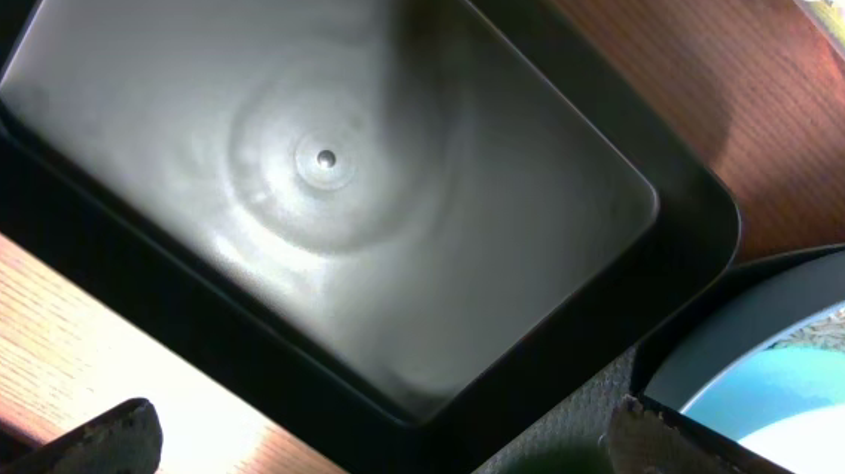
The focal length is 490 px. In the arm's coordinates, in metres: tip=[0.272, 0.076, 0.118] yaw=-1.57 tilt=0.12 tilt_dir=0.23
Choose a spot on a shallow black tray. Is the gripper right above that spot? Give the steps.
Shallow black tray: at (409, 458)
Going straight down, the gripper lands at: (392, 230)
Offset right in the image ≈ 0.011 m
Offset up in the image ≈ -0.111 m
Image right, in the arm's axes = (cos(yaw), sin(yaw)) = (cos(-1.57), sin(-1.57)) = (0.001, -1.000)
Image up, in the arm's axes = (-sin(yaw), cos(yaw)) = (1.000, 0.001)
Move = offset right × image right + offset up × image up = 0.011 × (0.001, -1.000) + (-0.111) × (1.000, 0.001) = (-0.111, -0.011) m
Target = tip + move = (0.272, 0.076) + (-0.111, -0.011) = (0.161, 0.065) m
Length of the move = √((-0.111)² + (-0.011)²) = 0.112 m
Lined up (within 0.02 m)? 0.112 ≥ 0.02, so no
